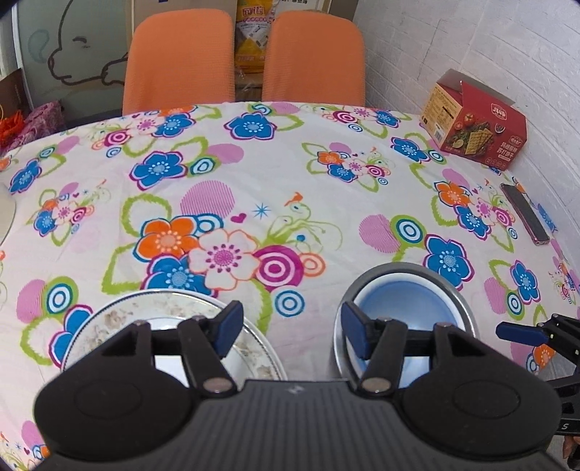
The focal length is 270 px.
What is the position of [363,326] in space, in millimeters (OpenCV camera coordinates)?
(29, 39, 116)

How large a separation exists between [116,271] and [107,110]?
4.793ft

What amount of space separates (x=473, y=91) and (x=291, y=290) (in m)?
0.52

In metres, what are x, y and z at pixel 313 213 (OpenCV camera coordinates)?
(0.017, -0.033, 0.321)

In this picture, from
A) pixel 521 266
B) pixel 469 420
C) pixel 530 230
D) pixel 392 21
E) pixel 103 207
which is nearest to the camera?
pixel 469 420

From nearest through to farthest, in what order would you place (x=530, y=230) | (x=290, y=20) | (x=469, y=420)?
(x=469, y=420) < (x=530, y=230) < (x=290, y=20)

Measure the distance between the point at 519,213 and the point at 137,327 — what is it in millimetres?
622

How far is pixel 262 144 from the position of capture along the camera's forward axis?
385mm

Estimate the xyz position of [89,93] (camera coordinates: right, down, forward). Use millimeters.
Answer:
(-1144, -804, 963)

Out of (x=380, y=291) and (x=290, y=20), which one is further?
(x=290, y=20)

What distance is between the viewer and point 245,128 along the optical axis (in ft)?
1.32

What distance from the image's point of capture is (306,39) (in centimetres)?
73.1

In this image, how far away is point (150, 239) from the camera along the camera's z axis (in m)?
0.26

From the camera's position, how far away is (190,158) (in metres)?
0.34

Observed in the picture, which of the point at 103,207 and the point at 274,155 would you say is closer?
the point at 103,207

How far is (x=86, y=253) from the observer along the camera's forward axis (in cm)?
23.1

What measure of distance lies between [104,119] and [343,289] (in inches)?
63.66

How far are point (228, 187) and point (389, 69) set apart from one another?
0.97 m

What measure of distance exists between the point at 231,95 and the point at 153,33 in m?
0.36

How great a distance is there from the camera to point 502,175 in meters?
0.51

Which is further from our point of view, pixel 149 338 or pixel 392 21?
pixel 392 21

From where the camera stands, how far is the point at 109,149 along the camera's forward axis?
0.33m

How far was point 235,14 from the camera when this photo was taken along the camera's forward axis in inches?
31.11
